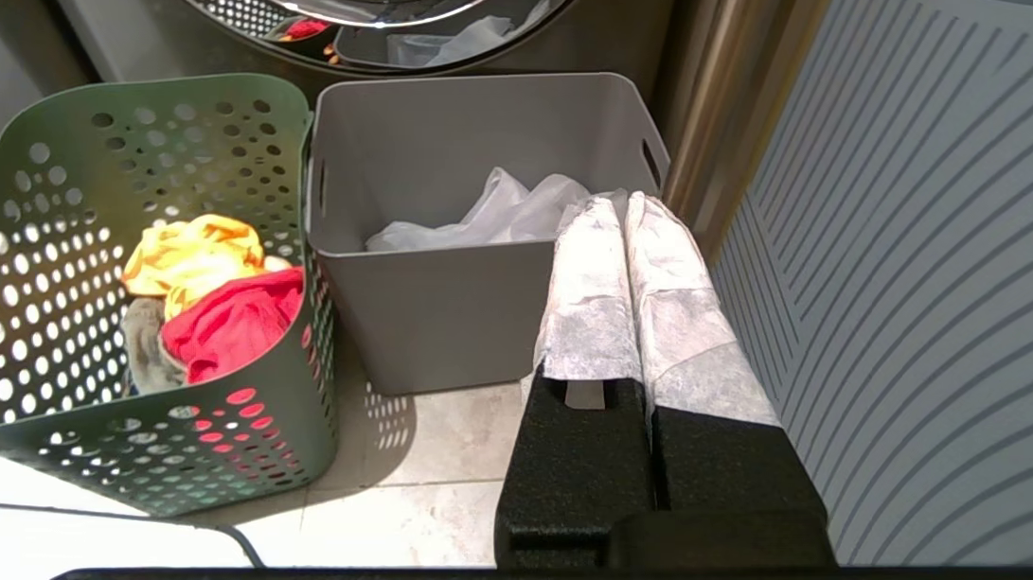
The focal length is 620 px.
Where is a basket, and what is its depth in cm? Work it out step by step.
Pixel: (120, 157)
Endpoints: (139, 84), (152, 515)
Size in the image = √((152 - 139)² + (515 - 84)²) = 431 px
Real size ≈ 43.0 cm
Depth = focal length · real size / size in the image = 620 · 43.0 / 431 = 61.9 cm
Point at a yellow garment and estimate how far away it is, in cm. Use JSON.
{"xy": [192, 254], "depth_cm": 69.5}
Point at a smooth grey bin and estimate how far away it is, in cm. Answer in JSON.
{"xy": [440, 308], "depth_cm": 60.7}
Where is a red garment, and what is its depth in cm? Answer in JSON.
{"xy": [225, 330], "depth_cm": 58.2}
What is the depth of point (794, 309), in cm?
35.5
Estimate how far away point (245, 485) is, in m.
0.602
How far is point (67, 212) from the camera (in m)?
0.623
